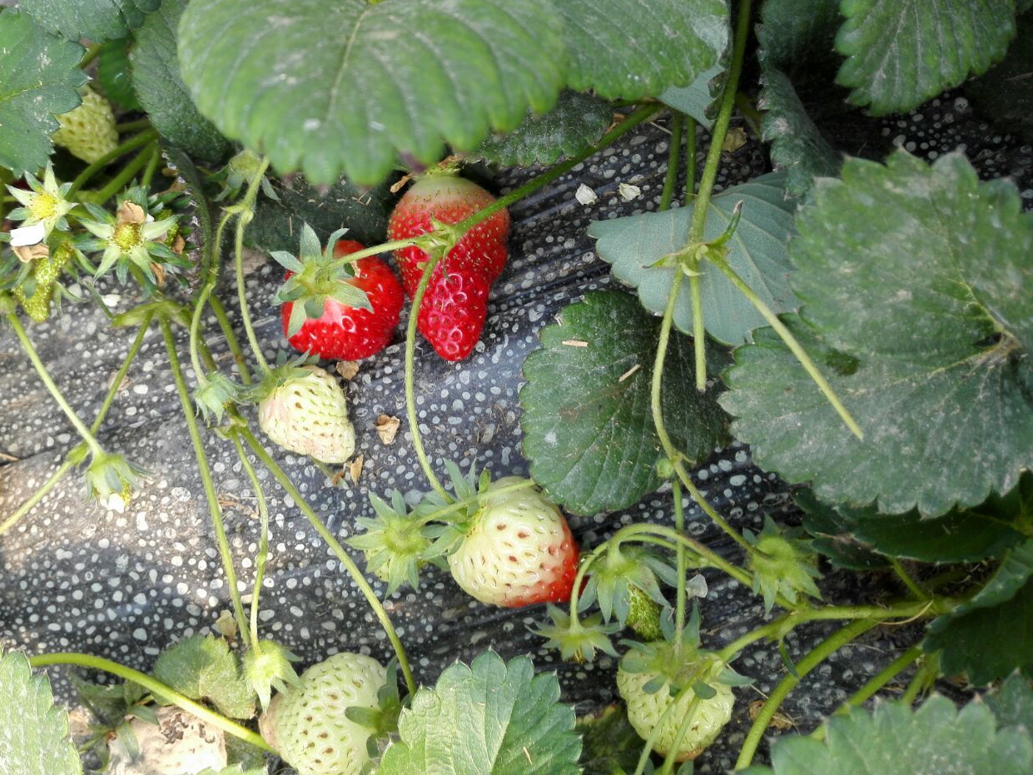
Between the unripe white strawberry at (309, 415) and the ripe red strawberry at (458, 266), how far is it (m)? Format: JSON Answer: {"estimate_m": 0.050}
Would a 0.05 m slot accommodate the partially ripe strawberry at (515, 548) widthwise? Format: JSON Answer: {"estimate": true}
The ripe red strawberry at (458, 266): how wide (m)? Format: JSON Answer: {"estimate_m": 0.025}
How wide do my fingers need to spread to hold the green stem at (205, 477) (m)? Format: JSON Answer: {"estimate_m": 0.002}
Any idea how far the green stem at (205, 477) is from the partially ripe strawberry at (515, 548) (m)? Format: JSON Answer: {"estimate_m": 0.081}
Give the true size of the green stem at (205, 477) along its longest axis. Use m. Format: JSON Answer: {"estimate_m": 0.082}
